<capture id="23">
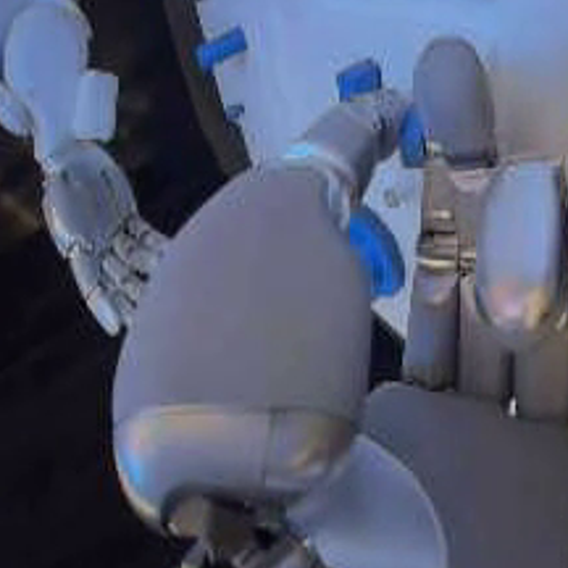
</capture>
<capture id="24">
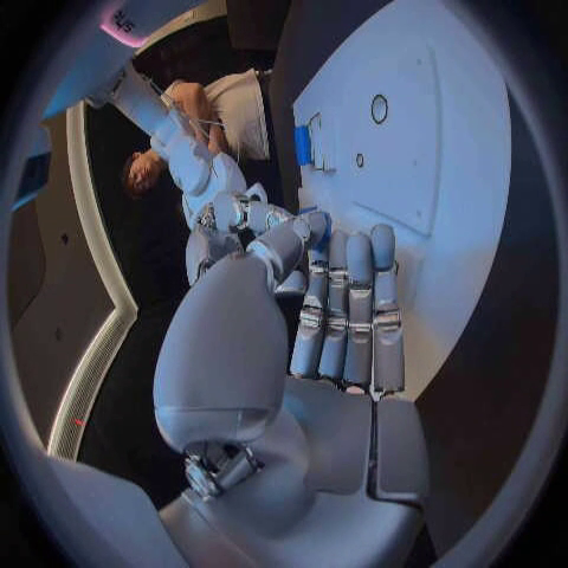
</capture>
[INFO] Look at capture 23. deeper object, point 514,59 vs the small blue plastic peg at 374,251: small blue plastic peg at 374,251
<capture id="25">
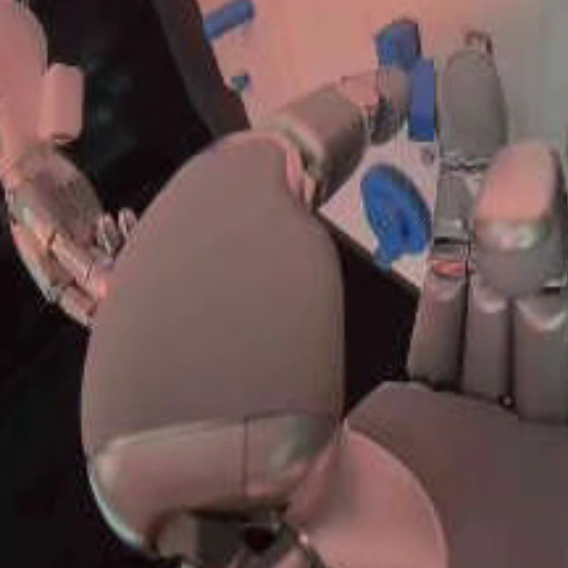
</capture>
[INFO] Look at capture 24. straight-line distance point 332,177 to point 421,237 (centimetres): 15.5
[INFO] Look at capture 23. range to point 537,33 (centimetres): 7.8
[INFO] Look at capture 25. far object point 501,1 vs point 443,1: point 443,1
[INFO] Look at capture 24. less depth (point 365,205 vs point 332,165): point 365,205
